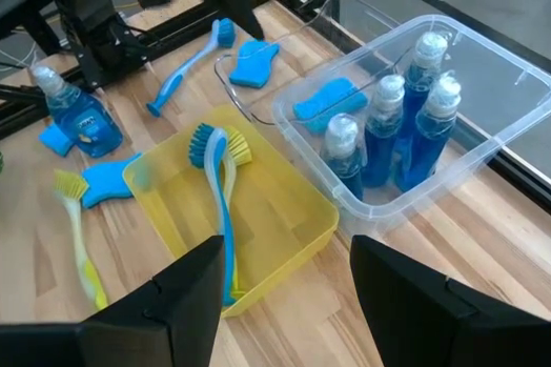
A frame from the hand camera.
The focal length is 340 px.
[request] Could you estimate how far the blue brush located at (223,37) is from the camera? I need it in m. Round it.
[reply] 0.67 metres
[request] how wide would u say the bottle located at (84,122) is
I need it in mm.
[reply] 68 millimetres
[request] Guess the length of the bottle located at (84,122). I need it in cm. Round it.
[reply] 17 centimetres
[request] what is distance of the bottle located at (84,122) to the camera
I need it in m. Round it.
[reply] 0.52 metres
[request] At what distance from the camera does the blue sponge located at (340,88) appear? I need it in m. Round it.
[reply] 0.55 metres
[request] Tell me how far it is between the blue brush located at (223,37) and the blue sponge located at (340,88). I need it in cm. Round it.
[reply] 27 centimetres
